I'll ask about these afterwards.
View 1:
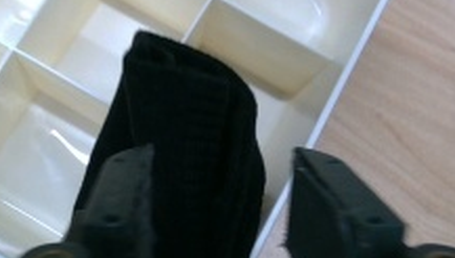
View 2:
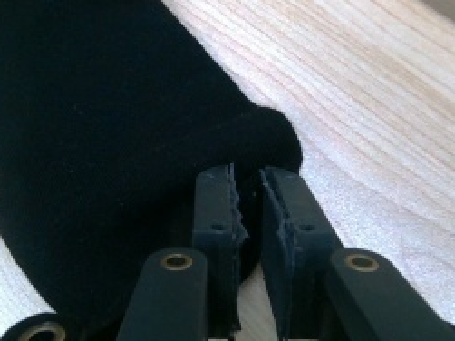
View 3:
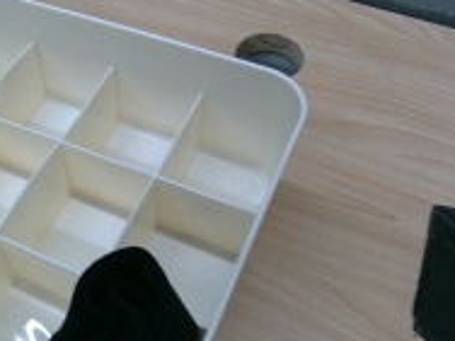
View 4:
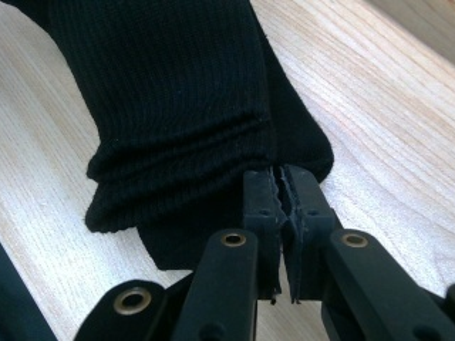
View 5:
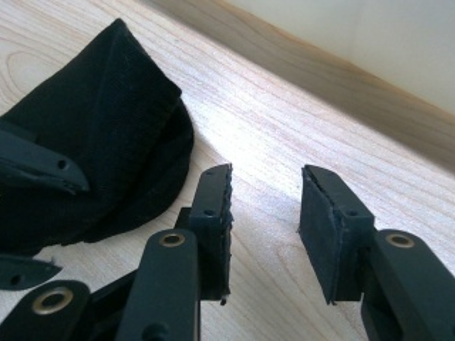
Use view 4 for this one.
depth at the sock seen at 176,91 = 104 millimetres
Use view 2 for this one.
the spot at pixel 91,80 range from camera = 120 millimetres
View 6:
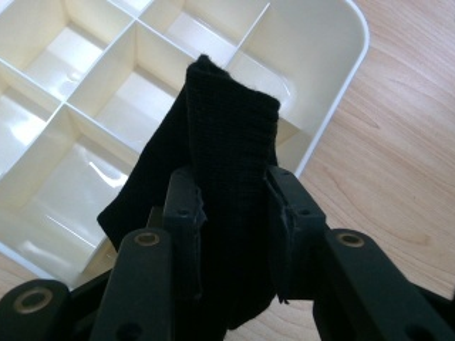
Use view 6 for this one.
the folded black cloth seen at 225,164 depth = 84 millimetres
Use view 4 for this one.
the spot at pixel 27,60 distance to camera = 173 millimetres
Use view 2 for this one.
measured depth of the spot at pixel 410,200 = 116 millimetres
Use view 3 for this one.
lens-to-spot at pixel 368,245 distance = 309 millimetres
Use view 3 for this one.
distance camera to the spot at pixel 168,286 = 201 millimetres
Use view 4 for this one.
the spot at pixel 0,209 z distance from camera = 154 millimetres
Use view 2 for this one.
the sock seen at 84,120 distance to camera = 113 millimetres
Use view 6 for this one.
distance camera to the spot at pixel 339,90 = 160 millimetres
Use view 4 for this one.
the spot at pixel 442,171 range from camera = 117 millimetres
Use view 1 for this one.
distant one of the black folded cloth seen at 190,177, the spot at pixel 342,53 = The spot at pixel 342,53
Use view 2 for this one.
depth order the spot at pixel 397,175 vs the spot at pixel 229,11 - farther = The spot at pixel 229,11
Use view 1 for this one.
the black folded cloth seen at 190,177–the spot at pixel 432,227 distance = 165 millimetres
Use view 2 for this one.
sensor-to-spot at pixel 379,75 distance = 127 millimetres
